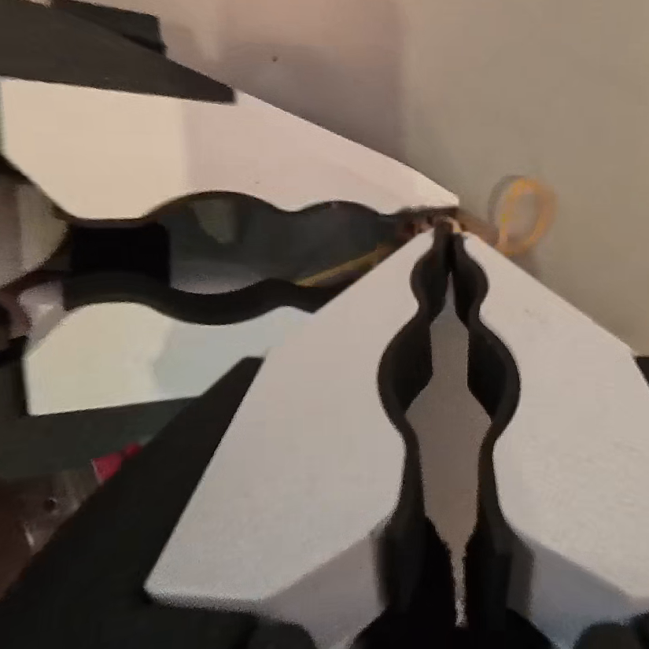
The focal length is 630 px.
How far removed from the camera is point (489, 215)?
0.17 metres

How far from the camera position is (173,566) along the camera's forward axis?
0.07 meters

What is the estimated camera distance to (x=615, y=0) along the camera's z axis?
0.453 feet

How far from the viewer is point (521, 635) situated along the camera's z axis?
20.3 centimetres

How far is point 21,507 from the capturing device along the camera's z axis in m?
0.24

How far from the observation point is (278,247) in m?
0.20

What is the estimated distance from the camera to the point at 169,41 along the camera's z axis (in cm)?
19.3
